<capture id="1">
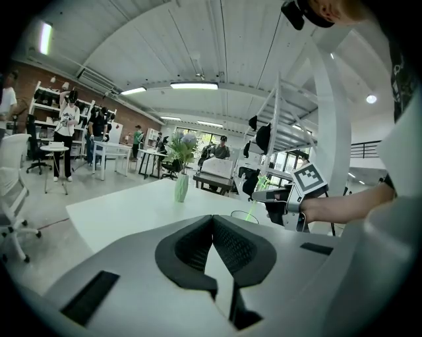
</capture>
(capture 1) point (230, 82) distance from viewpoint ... 7.3 ft
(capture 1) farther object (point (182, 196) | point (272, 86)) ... point (272, 86)
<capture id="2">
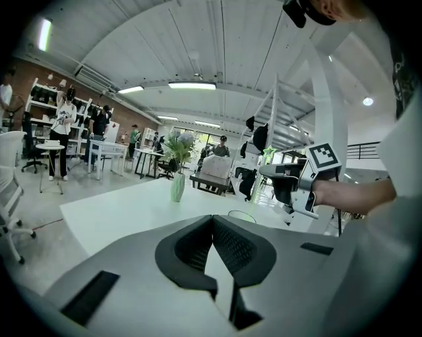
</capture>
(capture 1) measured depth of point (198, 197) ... 1.9 ft
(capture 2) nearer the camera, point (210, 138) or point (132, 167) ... point (132, 167)
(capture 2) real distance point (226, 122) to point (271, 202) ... 13.9 ft
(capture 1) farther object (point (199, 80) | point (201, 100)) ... point (201, 100)
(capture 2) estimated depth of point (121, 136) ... 12.1 ft
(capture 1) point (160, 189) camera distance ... 1.7 ft
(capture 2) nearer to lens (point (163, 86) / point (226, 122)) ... point (163, 86)
